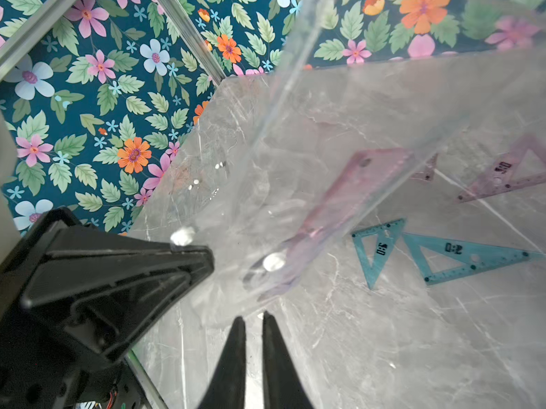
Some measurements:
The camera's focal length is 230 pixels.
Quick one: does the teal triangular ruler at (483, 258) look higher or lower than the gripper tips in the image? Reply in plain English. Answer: The teal triangular ruler at (483, 258) is higher in the image.
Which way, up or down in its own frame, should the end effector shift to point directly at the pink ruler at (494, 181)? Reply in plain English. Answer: In the tool frame, the vertical direction toward the pink ruler at (494, 181) is down.
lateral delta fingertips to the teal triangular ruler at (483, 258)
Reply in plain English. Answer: Taken left-right from the claw, the teal triangular ruler at (483, 258) is located 27.4 cm to the right.
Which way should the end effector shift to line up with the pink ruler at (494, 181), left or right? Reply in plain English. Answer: To center on the pink ruler at (494, 181), the arm must translate right.
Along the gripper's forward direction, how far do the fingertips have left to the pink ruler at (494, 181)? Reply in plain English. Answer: The approach depth from the fingertips to the pink ruler at (494, 181) is about 21.6 cm.
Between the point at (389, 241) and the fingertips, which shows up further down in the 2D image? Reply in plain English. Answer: The fingertips are further down in the 2D image.
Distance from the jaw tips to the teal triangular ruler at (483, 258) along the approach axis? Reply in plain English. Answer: Only counting the approach direction, the teal triangular ruler at (483, 258) is forward of the fingertip plane by 15.3 cm.
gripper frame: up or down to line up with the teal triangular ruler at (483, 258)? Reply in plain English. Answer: For pointing at the teal triangular ruler at (483, 258), the required vertical shift in the end effector's frame is down.
